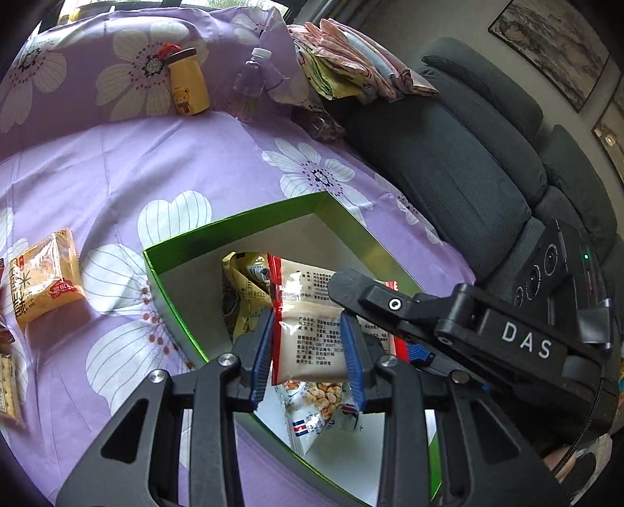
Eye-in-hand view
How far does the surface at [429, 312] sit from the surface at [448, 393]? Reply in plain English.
The distance is about 31mm.
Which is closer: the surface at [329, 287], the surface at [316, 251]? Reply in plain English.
The surface at [329, 287] is nearer.
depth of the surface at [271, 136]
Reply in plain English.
About 441mm.
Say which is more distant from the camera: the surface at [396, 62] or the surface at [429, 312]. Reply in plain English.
the surface at [396, 62]
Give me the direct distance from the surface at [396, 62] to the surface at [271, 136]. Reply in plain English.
I get 450mm.
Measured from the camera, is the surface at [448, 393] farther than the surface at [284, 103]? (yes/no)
no
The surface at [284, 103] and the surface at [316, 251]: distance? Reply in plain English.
Approximately 430mm.
